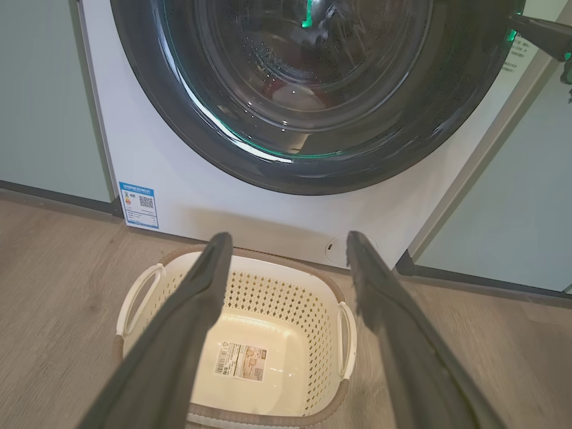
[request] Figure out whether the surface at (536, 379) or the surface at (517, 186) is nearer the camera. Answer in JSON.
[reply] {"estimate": "surface at (517, 186)"}
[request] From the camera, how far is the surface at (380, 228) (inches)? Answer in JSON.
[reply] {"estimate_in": 22.8}
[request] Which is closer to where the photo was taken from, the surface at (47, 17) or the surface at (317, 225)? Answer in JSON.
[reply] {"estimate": "surface at (47, 17)"}
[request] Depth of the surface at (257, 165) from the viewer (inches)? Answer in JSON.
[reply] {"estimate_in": 18.6}
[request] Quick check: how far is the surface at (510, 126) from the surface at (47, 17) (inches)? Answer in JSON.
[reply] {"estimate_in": 27.0}
